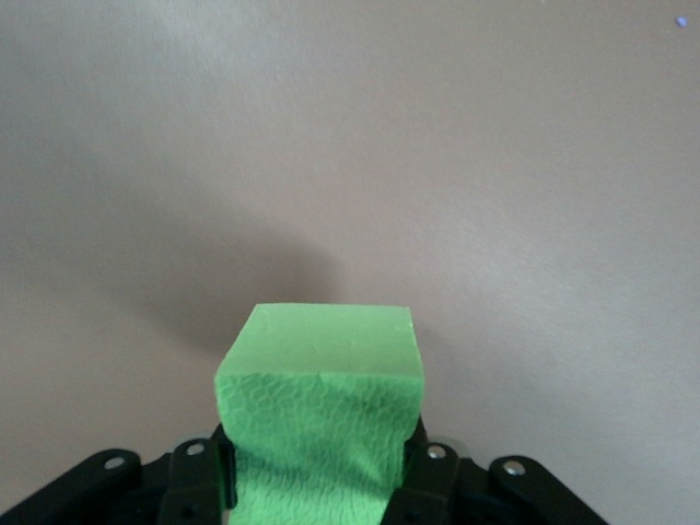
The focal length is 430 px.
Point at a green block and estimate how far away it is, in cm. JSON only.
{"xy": [319, 382], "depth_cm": 11.5}
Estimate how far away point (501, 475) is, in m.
0.100
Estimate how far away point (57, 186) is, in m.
0.213
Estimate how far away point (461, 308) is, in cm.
23.7
